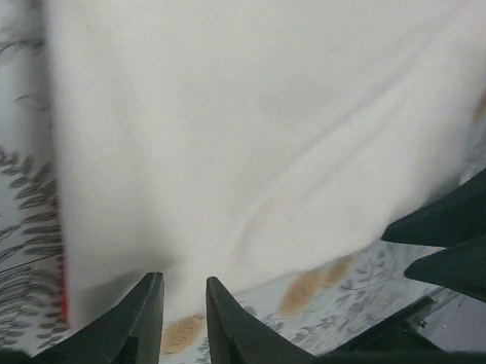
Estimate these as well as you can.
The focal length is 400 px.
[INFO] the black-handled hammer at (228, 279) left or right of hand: no black-handled hammer visible
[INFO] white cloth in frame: YES
